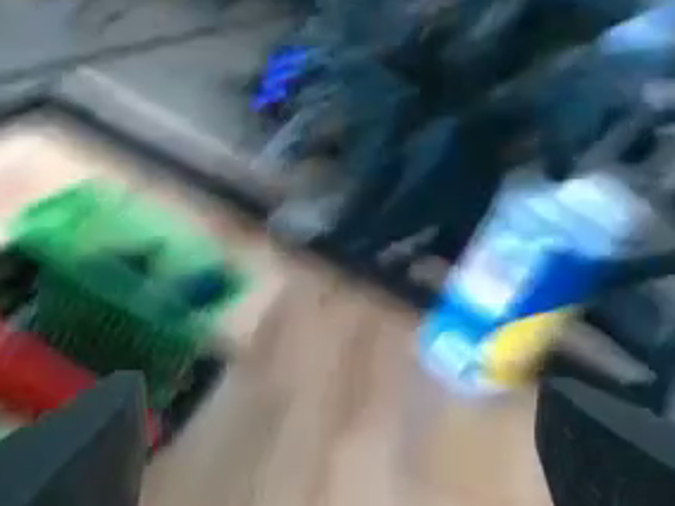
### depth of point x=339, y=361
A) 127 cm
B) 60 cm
B

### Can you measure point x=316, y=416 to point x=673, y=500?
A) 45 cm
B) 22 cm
A

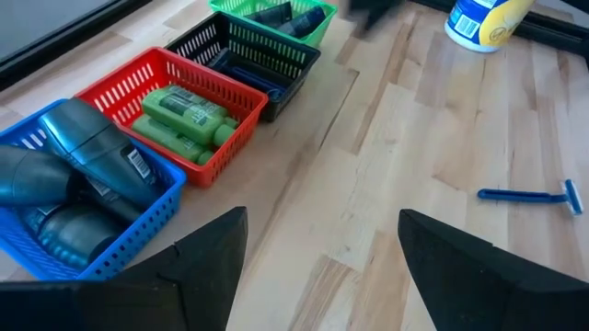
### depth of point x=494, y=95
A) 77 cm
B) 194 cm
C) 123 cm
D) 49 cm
D

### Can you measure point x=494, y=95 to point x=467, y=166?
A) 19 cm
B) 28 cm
A

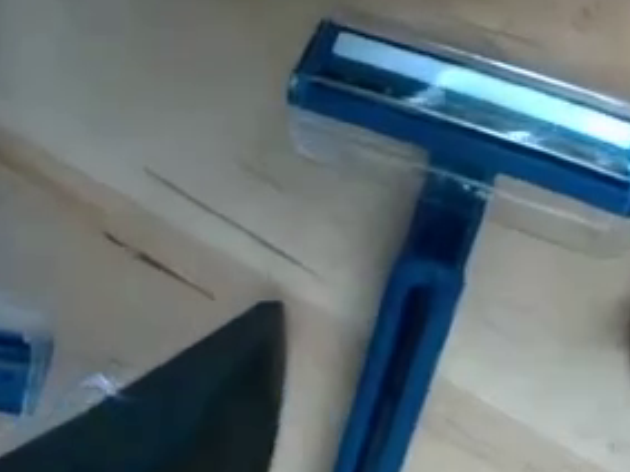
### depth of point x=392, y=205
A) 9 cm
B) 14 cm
A

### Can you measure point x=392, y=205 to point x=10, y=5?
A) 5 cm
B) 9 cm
A

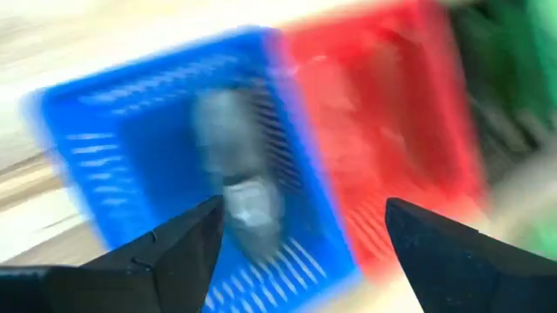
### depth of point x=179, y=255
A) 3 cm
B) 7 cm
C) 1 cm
B

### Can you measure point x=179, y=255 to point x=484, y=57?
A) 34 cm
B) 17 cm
A

